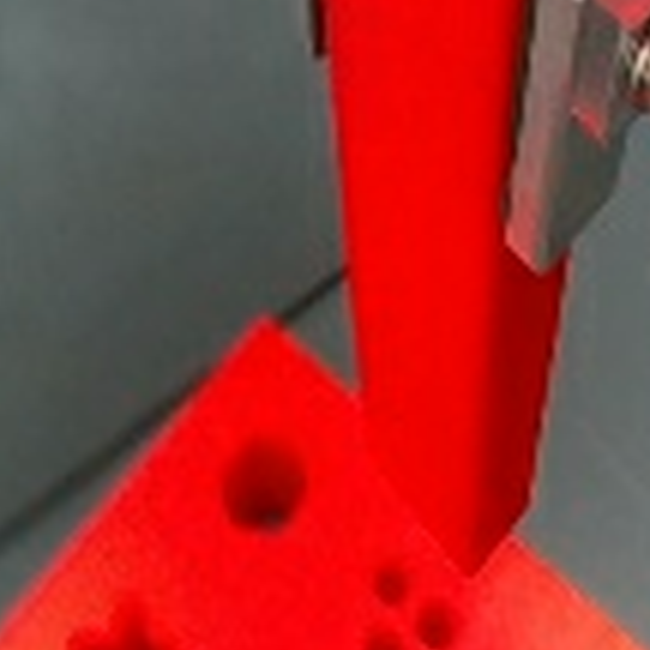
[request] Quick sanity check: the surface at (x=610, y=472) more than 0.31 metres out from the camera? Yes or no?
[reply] Yes.
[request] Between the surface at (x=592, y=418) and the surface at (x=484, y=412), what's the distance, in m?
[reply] Around 0.257 metres.
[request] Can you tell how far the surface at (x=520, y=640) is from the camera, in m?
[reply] Looks like 0.325 metres.
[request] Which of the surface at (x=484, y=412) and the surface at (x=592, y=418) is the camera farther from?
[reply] I think the surface at (x=592, y=418).
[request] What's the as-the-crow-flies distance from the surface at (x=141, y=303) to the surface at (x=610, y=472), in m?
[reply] That's roughly 0.215 metres.
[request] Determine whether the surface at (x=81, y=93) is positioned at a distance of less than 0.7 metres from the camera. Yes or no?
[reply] Yes.
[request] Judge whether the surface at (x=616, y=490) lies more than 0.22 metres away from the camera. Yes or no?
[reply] Yes.
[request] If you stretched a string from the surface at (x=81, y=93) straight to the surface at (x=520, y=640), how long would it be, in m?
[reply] roughly 0.245 metres
